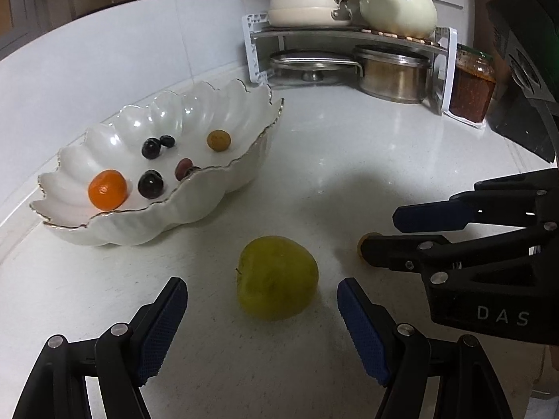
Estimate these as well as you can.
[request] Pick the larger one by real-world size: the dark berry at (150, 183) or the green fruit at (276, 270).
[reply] green fruit
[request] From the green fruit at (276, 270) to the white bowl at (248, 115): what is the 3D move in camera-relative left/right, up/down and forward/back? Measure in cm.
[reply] left by 2.3, up by 14.2, forward by 15.0
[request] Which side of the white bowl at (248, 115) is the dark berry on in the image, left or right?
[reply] left
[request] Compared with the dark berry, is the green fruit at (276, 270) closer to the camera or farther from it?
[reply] closer
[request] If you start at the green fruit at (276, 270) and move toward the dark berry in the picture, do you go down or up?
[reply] up
